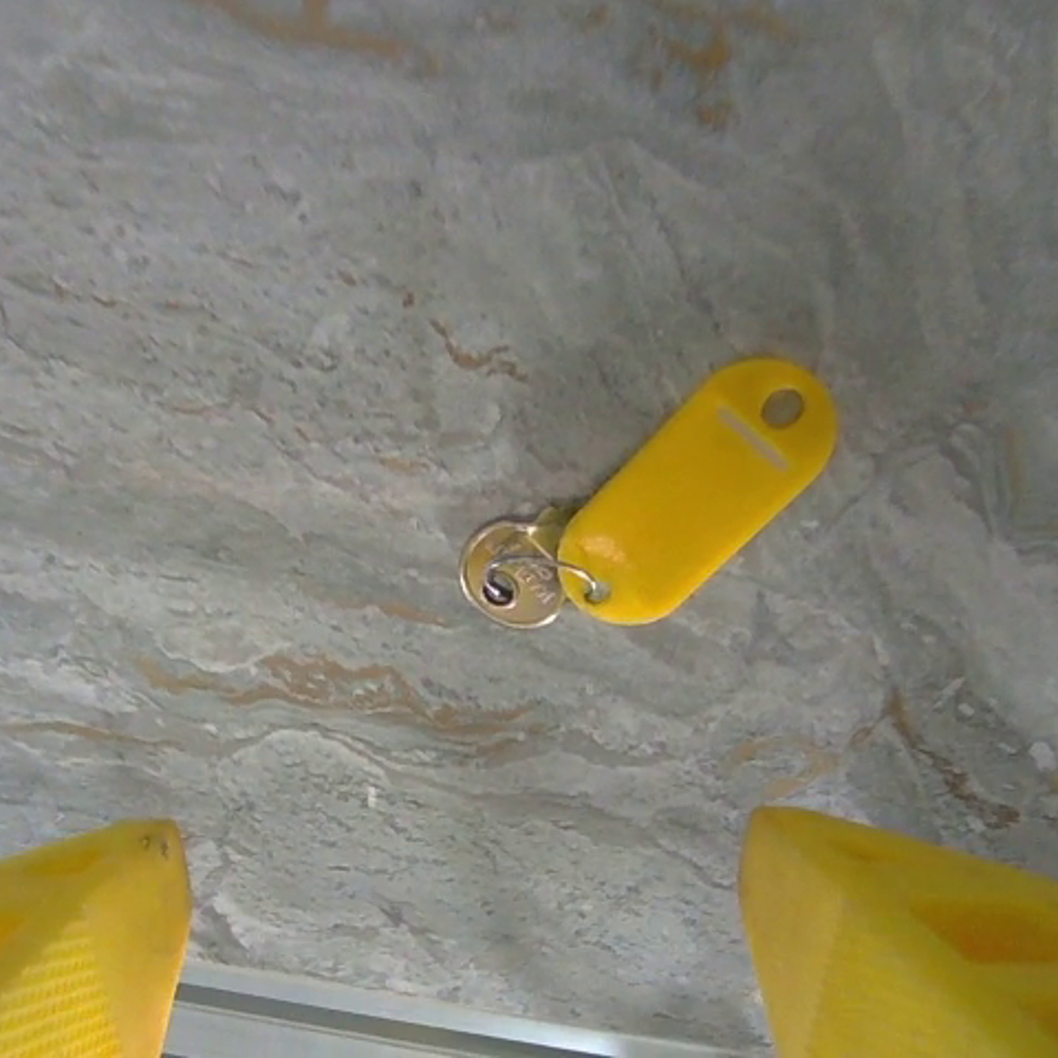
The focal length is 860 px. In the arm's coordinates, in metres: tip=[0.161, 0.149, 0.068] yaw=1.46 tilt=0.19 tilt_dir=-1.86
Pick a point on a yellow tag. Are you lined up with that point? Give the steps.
Yellow tag: at (699, 490)
Where the gripper would land: (521, 614)
Offset right in the image ≈ 0.027 m
Offset up in the image ≈ 0.023 m
Image right, in the arm's axes = (cos(yaw), sin(yaw)) = (cos(1.46), sin(1.46)) = (0.111, 0.994)
Image up, in the arm's axes = (-sin(yaw), cos(yaw)) = (-0.994, 0.111)
Move = offset right × image right + offset up × image up = 0.027 × (0.111, 0.994) + 0.023 × (-0.994, 0.111) = (-0.020, 0.029) m
Goal = tip + move = (0.161, 0.149) + (-0.020, 0.029) = (0.141, 0.178) m
Distance to move = √((-0.020)² + 0.029²) = 0.035 m
Lined up (within 0.02 m)? 0.035 ≥ 0.02, so no
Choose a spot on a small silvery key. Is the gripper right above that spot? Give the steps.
Small silvery key: at (512, 574)
Where the gripper would land: (521, 614)
Offset right in the image ≈ -0.001 m
Offset up in the image ≈ 0.007 m
Image right, in the arm's axes = (cos(yaw), sin(yaw)) = (cos(1.46), sin(1.46)) = (0.111, 0.994)
Image up, in the arm's axes = (-sin(yaw), cos(yaw)) = (-0.994, 0.111)
Move = offset right × image right + offset up × image up = -0.001 × (0.111, 0.994) + 0.007 × (-0.994, 0.111) = (-0.007, 0.000) m
Goal = tip + move = (0.161, 0.149) + (-0.007, 0.000) = (0.154, 0.149) m
Distance to move = √((-0.007)² + 0.000²) = 0.007 m
Lined up (within 0.02 m)? 0.007 < 0.02, so yes
